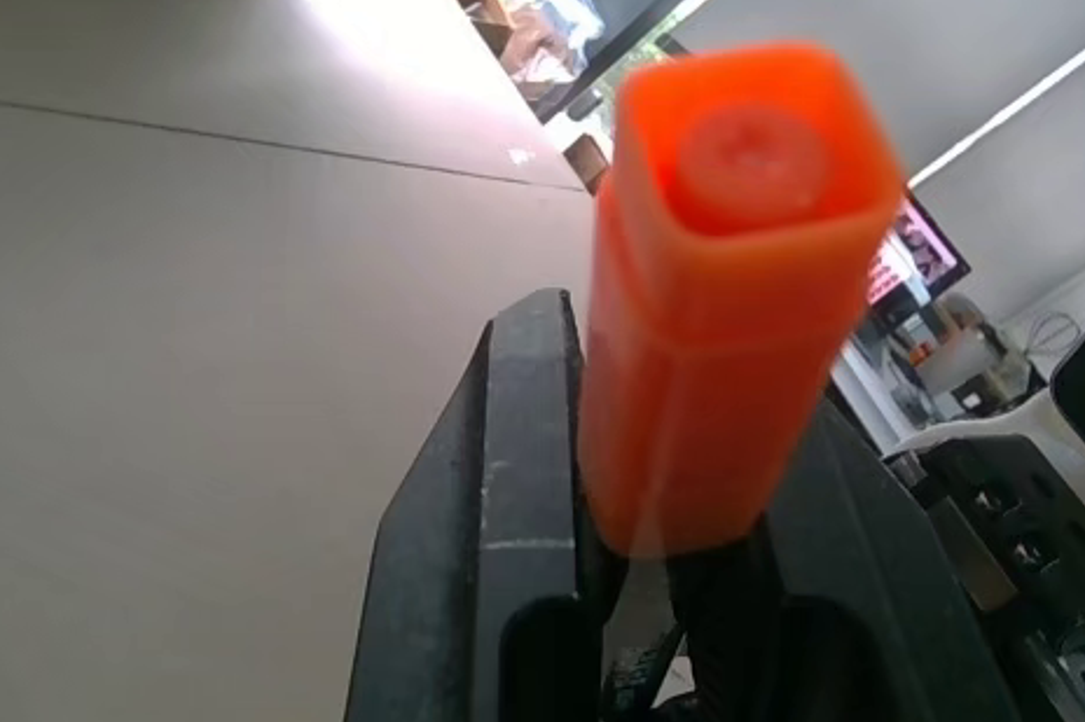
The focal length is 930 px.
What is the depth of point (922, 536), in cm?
6.6
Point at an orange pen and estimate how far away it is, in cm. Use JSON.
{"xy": [751, 192], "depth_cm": 5.4}
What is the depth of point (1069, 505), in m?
0.168
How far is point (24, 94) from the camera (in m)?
0.270
